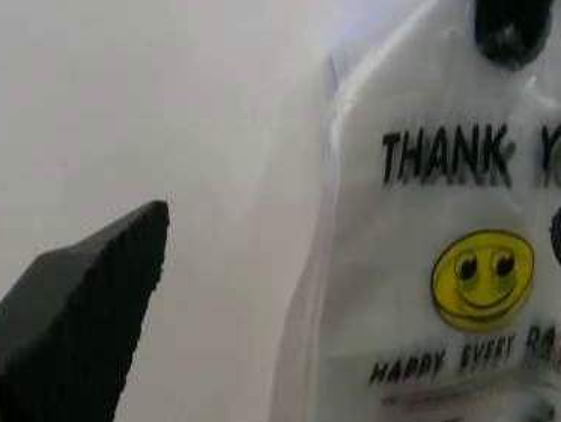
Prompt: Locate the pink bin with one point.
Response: not visible

